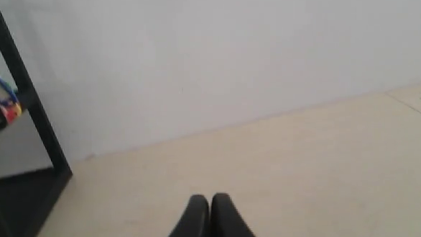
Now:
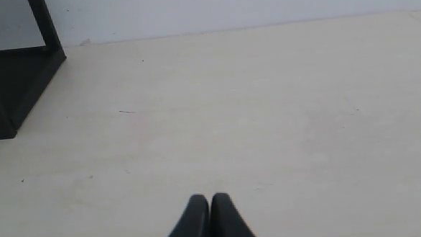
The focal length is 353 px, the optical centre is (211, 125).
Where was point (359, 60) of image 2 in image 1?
[345, 140]
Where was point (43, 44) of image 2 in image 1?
[51, 165]
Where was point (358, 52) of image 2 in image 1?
[343, 133]
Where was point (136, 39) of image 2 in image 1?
[137, 148]
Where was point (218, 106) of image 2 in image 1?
hidden
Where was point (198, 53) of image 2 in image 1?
[195, 153]
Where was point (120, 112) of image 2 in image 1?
[125, 221]
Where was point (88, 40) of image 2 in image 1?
[92, 155]
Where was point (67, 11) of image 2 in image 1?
[73, 131]
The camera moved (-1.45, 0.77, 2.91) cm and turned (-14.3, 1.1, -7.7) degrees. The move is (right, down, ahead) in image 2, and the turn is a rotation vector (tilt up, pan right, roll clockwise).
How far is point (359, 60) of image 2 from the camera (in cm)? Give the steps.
Same point in image 1: (345, 140)
Lens distortion: small
Without the rotation = (345, 140) rotated by (14.3, -1.1, 7.7) degrees = (342, 69)
Shift in x = 342 - 359 = -17 px
Pixels from centre = 342 - 211 = 131 px
Depth = (focal length * move right - pixels from centre * move ahead) / shift = (353 * (-1.45) - 131 * 2.91) / (-17) = (-511.85 - 381.21) / (-17) = -893.06 / (-17) = 52.5 cm
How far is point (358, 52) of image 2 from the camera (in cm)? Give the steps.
Same point in image 1: (343, 133)
Lens distortion: small
Without the rotation = (343, 133) rotated by (14.3, -1.1, 7.7) degrees = (342, 62)
Shift in x = 342 - 358 = -16 px
Pixels from centre = 342 - 211 = 131 px
Depth = (focal length * move right - pixels from centre * move ahead) / shift = (353 * (-1.45) - 131 * 2.91) / (-16) = (-511.85 - 381.21) / (-16) = -893.06 / (-16) = 55.8 cm
